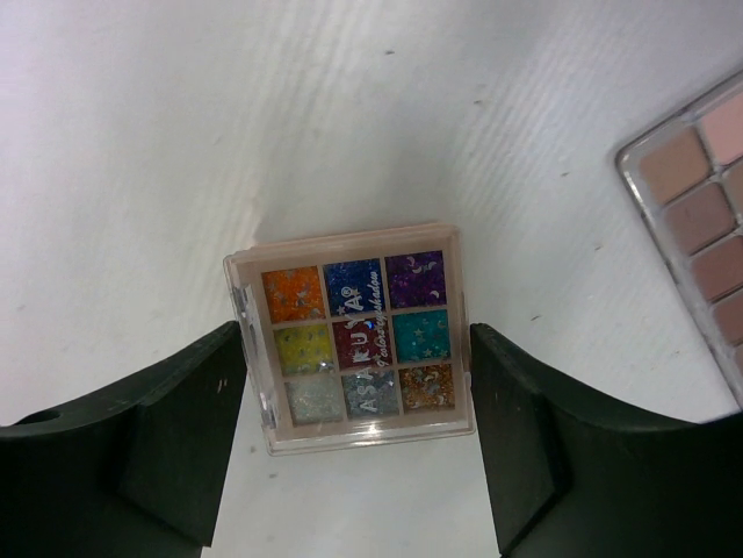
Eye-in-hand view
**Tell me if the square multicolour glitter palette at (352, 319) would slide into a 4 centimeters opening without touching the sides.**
No

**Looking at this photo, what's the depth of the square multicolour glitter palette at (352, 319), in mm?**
The square multicolour glitter palette at (352, 319) is at a depth of 144 millimeters.

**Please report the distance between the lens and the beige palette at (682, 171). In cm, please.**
The beige palette at (682, 171) is at a depth of 14.1 centimeters.

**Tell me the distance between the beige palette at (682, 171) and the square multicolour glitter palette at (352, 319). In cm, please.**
The square multicolour glitter palette at (352, 319) lies at a distance from the beige palette at (682, 171) of about 11.4 centimeters.

